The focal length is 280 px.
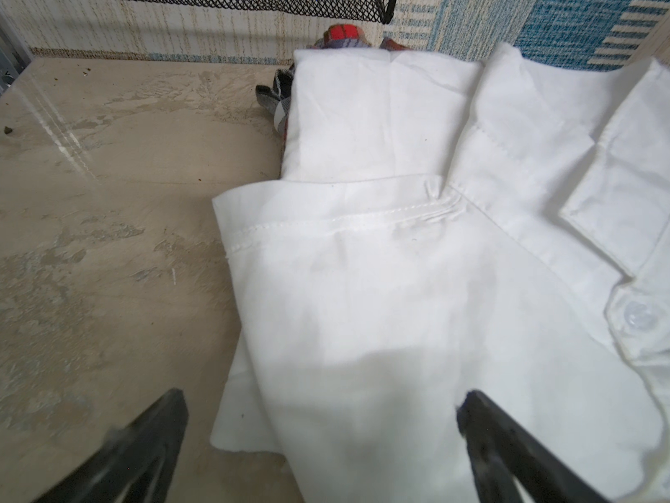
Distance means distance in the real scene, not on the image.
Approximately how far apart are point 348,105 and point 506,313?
125mm

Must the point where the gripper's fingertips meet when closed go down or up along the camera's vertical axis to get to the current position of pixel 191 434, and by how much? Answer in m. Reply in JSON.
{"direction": "down", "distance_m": 0.035}

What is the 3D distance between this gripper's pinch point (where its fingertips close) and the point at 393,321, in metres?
0.043

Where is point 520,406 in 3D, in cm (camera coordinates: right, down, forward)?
(7.5, 5.9, 11.5)

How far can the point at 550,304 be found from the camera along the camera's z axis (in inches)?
4.97

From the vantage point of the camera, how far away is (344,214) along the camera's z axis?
0.136 m

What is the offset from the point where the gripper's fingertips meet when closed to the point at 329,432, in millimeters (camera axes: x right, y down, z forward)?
(-1, 19, 16)

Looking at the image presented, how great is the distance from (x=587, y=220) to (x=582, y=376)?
6.4cm

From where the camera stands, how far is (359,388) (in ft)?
0.377

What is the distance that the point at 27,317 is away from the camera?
159 millimetres

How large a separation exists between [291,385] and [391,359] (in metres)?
0.043

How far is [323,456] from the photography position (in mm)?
112

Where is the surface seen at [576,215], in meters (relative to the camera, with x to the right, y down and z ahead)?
(0.112, -0.016, 0.130)

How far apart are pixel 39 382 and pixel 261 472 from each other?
122 millimetres

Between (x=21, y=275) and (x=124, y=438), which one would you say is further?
(x=21, y=275)

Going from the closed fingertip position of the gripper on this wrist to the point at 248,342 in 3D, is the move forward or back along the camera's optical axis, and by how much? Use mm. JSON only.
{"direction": "forward", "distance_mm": 26}

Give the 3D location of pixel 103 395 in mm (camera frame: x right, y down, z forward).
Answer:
(-118, 68, 143)

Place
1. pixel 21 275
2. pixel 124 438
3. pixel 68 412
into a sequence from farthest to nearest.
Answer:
pixel 21 275 → pixel 68 412 → pixel 124 438

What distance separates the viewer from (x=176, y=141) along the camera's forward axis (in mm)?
249

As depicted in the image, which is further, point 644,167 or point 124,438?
point 644,167

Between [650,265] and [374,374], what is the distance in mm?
132

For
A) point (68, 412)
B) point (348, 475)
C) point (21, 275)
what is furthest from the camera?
point (21, 275)

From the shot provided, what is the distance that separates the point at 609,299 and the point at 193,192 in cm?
26.0

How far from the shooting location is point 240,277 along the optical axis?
124 mm

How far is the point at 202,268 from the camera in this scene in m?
0.186

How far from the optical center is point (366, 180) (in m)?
0.146
